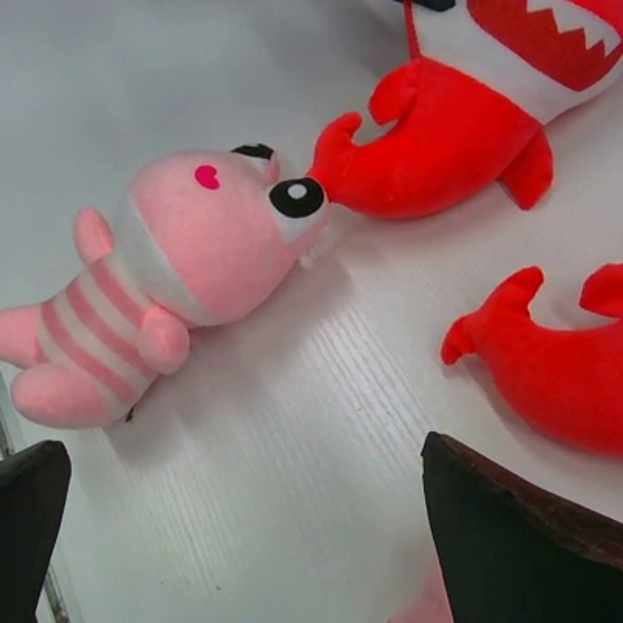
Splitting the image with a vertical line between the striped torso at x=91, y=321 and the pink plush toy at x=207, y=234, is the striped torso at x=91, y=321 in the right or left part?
Left

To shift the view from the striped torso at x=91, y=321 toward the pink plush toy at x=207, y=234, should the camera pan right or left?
Right

